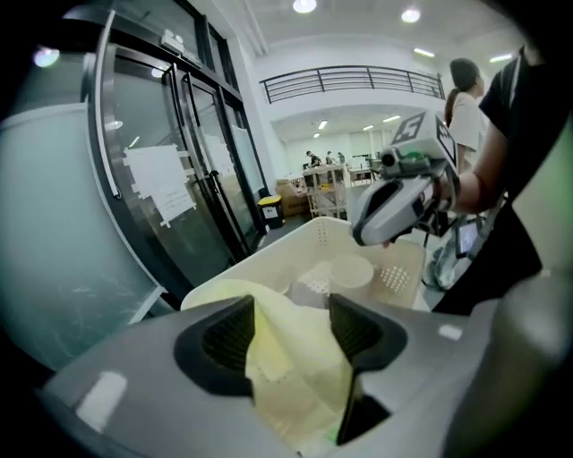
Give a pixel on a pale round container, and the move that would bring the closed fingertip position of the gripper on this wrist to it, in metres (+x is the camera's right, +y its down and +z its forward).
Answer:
[350,267], offset (0.103, 0.019, 0.124)

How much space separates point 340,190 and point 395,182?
182.8cm

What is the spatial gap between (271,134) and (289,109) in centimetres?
88.7

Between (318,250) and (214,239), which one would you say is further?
(214,239)

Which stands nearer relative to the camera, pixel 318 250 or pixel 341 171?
pixel 318 250

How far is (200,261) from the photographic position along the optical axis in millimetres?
1000

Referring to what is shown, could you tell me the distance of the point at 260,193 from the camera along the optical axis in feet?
8.49

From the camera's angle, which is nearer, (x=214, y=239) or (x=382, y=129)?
(x=214, y=239)

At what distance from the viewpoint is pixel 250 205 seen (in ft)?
6.89

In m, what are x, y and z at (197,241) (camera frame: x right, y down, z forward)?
(-0.784, 0.103, 1.003)

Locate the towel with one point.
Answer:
[287, 370]

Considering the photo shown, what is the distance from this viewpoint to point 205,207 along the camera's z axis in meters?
1.15

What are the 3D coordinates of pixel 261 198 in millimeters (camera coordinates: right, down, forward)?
(-581, -624, 2659)

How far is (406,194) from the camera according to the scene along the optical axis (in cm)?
11.1

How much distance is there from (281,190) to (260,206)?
0.56 m

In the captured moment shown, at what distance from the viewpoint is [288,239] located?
0.31 m

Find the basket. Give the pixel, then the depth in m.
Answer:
(295, 247), 0.322 m

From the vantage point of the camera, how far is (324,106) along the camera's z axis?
9.051 feet

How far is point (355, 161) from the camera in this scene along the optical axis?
4.35 metres

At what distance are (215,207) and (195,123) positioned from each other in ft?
2.96
